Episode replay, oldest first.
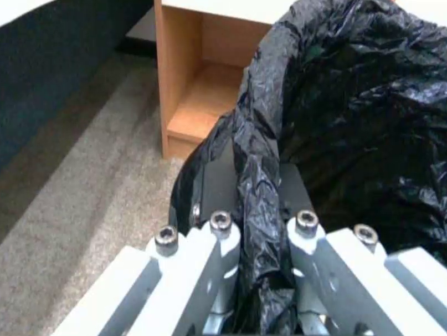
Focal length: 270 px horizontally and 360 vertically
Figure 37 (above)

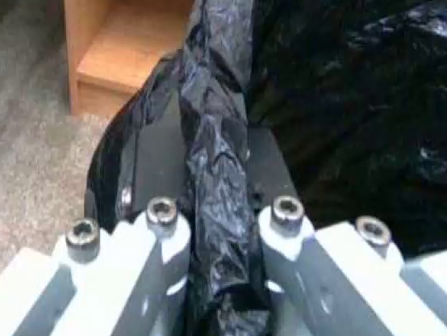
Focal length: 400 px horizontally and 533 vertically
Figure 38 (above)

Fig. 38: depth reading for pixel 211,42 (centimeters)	12.7
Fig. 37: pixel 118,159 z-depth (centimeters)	64.4
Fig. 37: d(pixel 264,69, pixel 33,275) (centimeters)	51.1
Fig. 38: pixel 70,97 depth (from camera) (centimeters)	61.0
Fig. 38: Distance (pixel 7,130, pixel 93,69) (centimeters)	15.5
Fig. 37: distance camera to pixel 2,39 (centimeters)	30.2
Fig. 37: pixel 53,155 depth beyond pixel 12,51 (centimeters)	31.6
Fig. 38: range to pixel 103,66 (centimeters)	60.2
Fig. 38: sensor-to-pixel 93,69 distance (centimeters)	59.5
